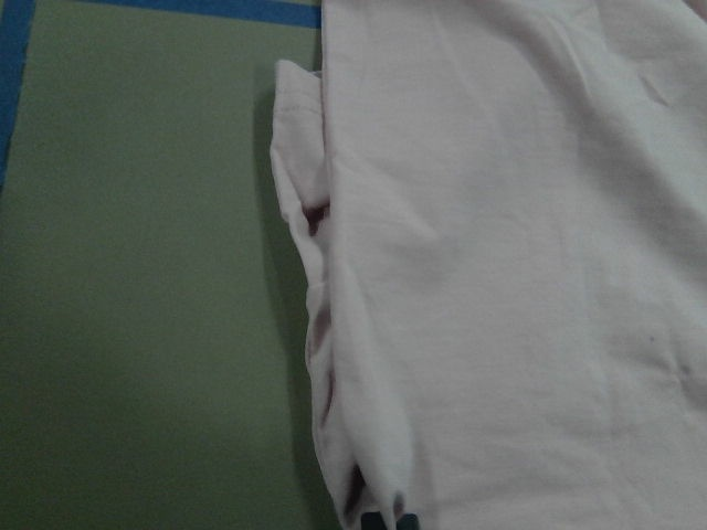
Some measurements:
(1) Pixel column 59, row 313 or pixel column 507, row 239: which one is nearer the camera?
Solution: pixel column 59, row 313
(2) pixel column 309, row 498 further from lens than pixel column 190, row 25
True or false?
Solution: False
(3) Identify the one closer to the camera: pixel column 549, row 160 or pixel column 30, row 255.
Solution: pixel column 30, row 255
